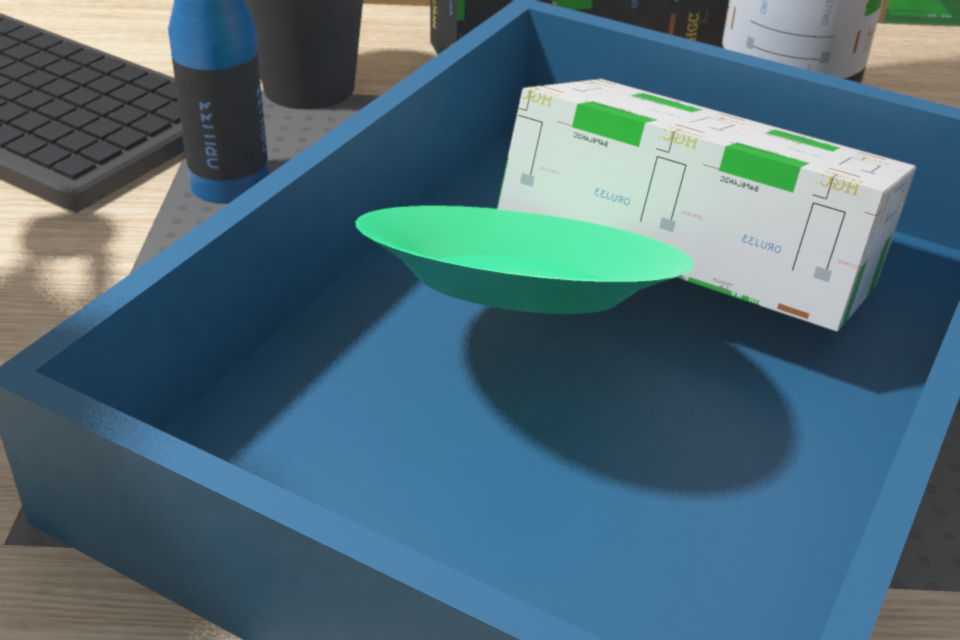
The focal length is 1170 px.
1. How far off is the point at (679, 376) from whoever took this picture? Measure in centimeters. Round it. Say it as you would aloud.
fifty-three centimetres
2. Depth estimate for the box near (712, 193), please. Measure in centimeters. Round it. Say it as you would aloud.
fifty-two centimetres
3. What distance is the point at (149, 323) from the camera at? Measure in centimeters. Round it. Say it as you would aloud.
forty-six centimetres
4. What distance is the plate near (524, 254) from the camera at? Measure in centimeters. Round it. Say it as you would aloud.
fifty-three centimetres
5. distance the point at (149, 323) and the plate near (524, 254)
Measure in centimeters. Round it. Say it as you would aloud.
seventeen centimetres
